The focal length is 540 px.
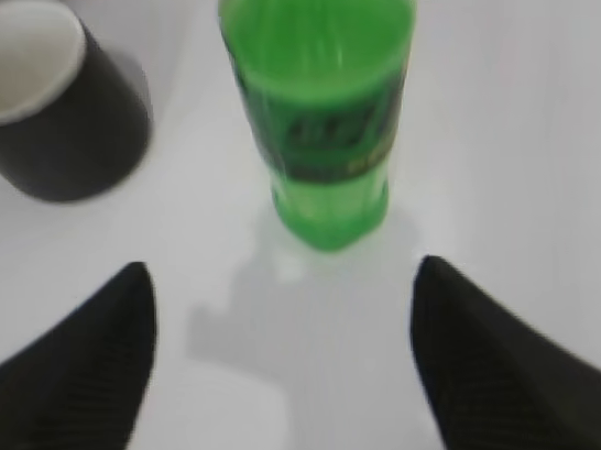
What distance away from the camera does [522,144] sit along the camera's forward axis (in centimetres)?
29.3

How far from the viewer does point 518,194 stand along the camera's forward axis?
0.927ft

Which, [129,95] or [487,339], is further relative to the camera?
[129,95]

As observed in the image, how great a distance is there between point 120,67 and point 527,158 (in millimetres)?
252

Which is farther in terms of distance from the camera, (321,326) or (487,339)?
(321,326)

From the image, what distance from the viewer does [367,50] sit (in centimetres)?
15.0

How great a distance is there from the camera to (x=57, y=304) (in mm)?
286

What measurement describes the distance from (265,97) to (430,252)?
14.8 centimetres

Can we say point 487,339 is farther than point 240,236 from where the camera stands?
No

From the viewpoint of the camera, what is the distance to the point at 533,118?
11.73 inches

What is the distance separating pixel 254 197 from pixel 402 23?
0.162m

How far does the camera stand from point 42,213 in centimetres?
30.6

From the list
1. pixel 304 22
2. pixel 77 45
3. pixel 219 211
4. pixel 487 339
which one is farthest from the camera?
pixel 219 211

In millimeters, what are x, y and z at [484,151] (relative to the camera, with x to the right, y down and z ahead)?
(100, -40, 293)

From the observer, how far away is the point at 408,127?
0.304 m

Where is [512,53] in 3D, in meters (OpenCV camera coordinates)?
(0.124, -0.101, 0.315)

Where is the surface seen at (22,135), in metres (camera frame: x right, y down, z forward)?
(-0.126, -0.040, 0.242)

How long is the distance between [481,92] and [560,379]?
260 mm

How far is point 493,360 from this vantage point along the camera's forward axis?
8.2 centimetres

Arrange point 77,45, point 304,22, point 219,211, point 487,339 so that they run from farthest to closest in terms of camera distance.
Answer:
point 219,211, point 77,45, point 304,22, point 487,339

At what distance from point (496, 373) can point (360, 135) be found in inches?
4.38

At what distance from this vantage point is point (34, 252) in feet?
0.977

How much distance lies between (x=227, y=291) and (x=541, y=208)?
0.165 m
